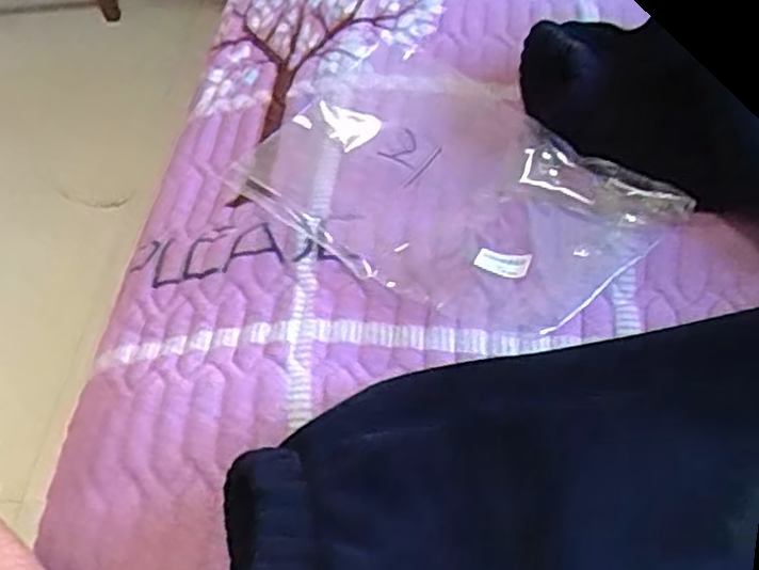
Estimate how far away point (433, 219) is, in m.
0.461
